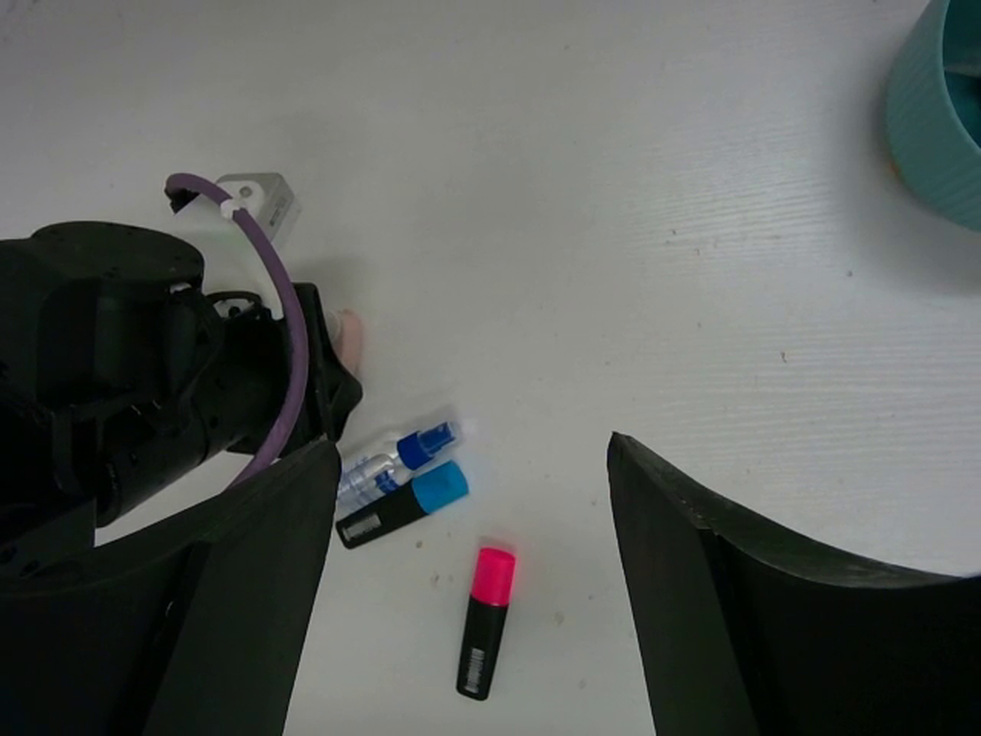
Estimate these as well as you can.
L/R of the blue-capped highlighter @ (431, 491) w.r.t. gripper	Left.
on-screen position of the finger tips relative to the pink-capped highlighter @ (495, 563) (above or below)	Above.
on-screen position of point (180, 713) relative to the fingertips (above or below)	Below.
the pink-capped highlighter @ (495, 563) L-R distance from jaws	Right by 0.7 centimetres.
